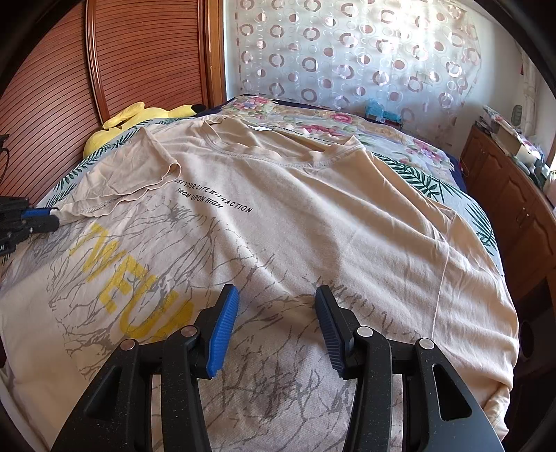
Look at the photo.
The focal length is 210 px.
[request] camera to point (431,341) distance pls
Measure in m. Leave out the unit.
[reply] 0.063
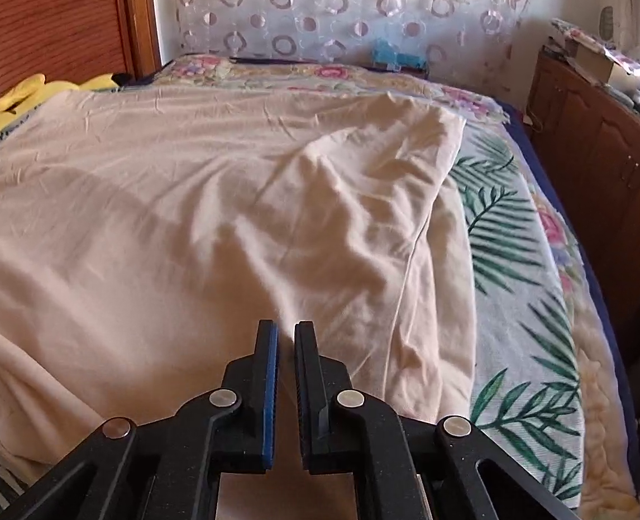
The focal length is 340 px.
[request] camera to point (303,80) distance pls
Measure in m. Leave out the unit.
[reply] 1.150
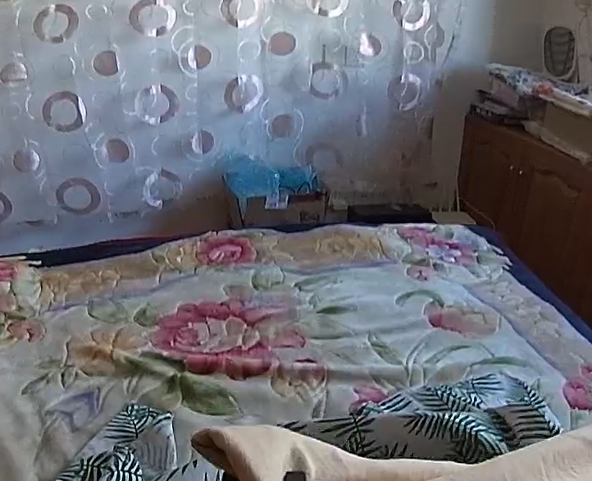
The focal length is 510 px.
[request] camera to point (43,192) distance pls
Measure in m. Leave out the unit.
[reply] 1.560
